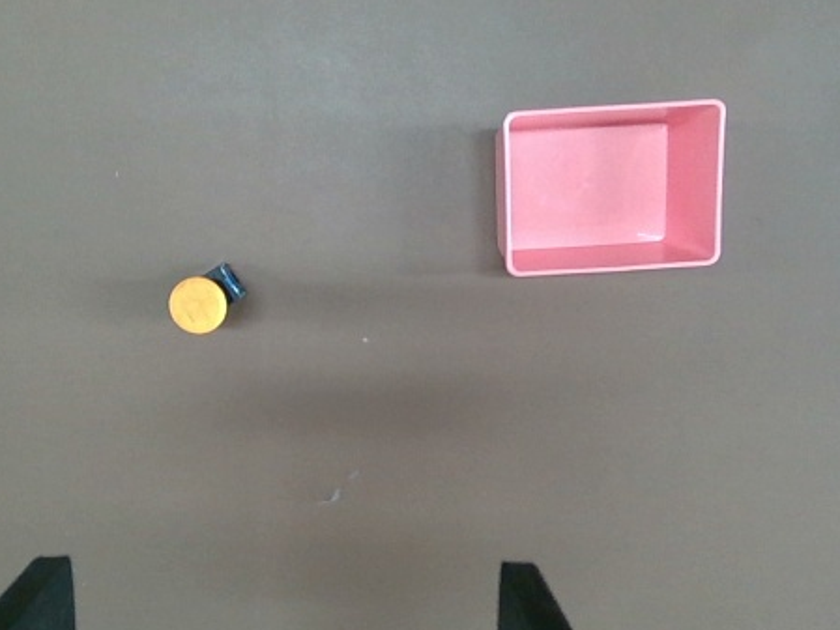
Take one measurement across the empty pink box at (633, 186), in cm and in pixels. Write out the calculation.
Physical span: about 15.1 cm
Endpoints: (497, 194), (721, 182)
Apparent span = sqrt((721 - 497)^2 + (194 - 182)^2) = 224 px
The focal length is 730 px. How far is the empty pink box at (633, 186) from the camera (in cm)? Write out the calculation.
Depth = focal length * physical span / apparent span = 730 * 15.1 / 224 = 49.2 cm
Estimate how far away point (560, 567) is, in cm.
61.2
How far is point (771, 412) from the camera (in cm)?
58.1
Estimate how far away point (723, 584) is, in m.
0.612
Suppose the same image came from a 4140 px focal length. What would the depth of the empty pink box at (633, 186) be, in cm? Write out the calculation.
Depth = focal length * physical span / apparent span = 4140 * 15.1 / 224 = 279.1 cm
